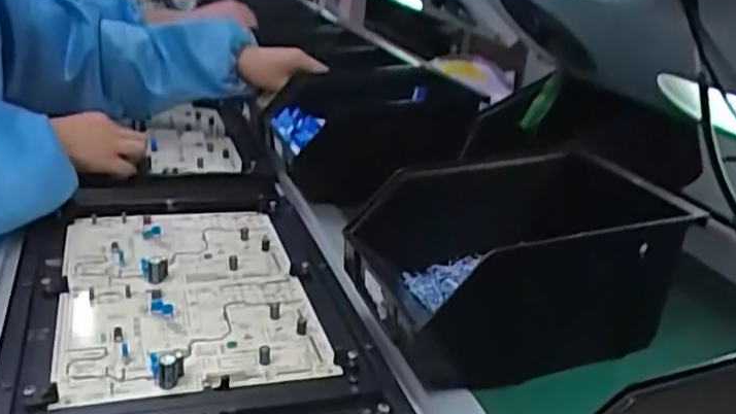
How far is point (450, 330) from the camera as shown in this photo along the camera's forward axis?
1.493 feet

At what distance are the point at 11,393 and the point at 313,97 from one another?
20.96 inches

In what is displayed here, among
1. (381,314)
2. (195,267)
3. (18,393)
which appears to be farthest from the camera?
(195,267)

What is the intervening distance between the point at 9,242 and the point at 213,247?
0.18 meters

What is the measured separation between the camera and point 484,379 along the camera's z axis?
49.0 centimetres

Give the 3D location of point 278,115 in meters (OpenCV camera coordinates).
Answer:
(-0.116, -0.118, 0.882)

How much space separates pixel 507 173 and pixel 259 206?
0.31 m

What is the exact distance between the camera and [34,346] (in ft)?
1.62

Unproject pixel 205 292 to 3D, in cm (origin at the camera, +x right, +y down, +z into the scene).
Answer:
(-14.3, 7.6, 59.8)

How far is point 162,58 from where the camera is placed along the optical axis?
884 mm

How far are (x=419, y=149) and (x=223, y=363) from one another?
0.40m

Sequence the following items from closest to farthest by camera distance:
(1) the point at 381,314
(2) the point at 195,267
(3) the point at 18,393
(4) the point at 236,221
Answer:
(3) the point at 18,393
(1) the point at 381,314
(2) the point at 195,267
(4) the point at 236,221

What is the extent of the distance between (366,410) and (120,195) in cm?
46.7

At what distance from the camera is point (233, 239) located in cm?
69.2

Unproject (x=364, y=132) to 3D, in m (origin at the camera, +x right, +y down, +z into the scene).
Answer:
(-0.004, -0.084, 0.765)

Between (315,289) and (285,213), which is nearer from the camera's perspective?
(315,289)

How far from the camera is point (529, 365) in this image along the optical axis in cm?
49.6

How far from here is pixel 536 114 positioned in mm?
667

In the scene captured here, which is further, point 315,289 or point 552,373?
point 315,289

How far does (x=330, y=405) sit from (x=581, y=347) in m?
0.19

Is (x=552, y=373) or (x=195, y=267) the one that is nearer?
(x=552, y=373)

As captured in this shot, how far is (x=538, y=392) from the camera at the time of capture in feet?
1.65

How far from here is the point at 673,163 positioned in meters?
0.62
